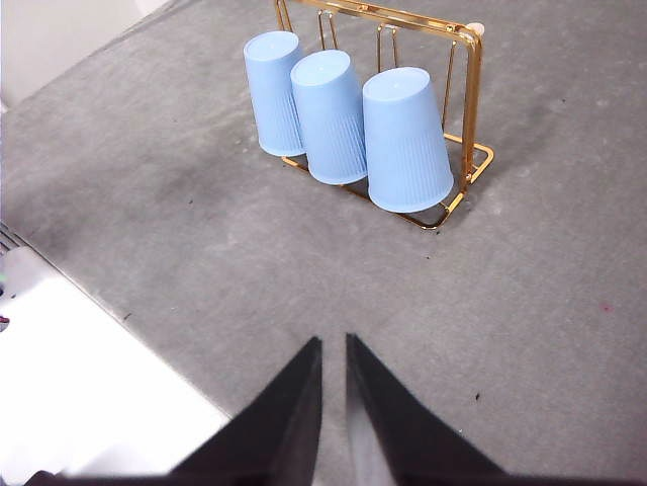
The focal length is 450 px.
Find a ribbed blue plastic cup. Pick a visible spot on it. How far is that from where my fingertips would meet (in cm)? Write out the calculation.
Where the fingertips would meet: pixel (335, 351), depth ≈ 12.3 cm
Ribbed blue plastic cup: pixel (407, 159), depth ≈ 38.6 cm
Ahead = object depth - fingertip depth = 38.6 - 12.3 = 26.3 cm
Right of the fingertips ≈ 6.4 cm
Down from the fingertips ≈ -9.9 cm
Straight-line distance = √(ahead² + right² + down²) = √(26.3² + 6.4² + (-9.9)²) = 28.8 cm
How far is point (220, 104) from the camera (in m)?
0.68
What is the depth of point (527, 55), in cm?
60.1
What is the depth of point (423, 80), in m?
0.37
